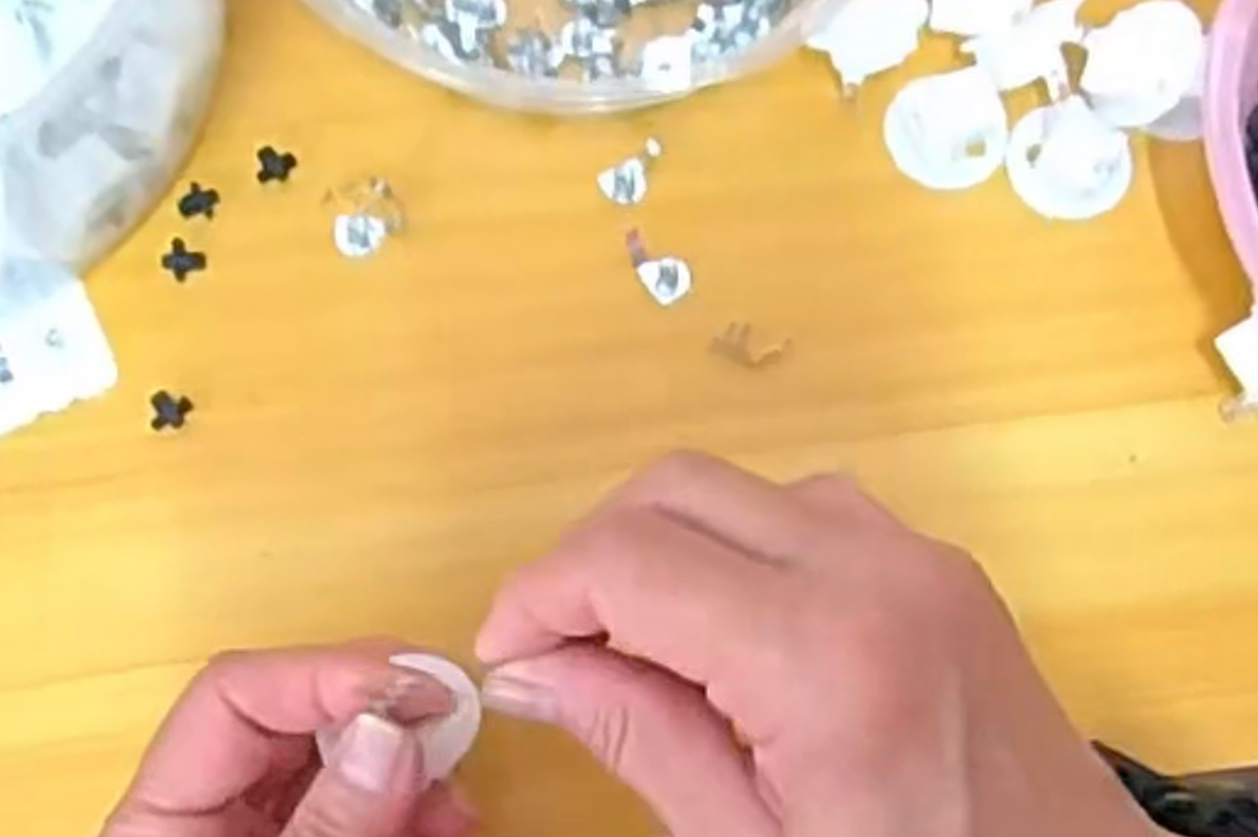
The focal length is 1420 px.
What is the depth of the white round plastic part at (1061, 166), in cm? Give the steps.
Opposite edges: (1004, 160), (1134, 160)
Real size ≈ 3.5 cm
Size in the image = 1134 - 1004 = 130 px
Depth = focal length × real size / size in the image = 1420 × 3.5 / 130 = 38.2 cm
